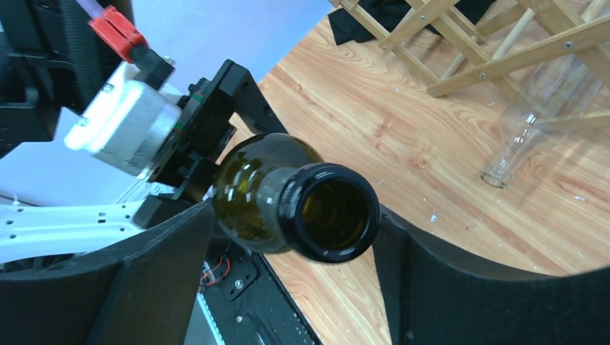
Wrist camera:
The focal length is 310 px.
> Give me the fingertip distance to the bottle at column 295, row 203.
roughly 2 in
